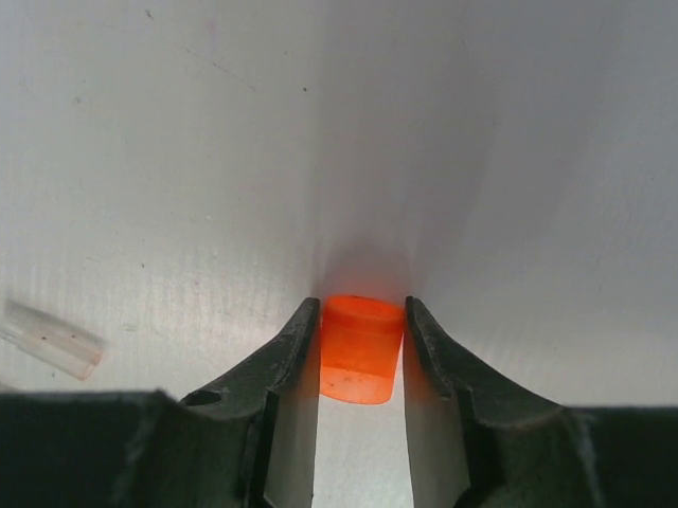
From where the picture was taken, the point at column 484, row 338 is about 152 millimetres away.
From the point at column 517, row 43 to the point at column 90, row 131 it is 127 millimetres.
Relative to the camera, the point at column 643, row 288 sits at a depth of 143 millimetres.
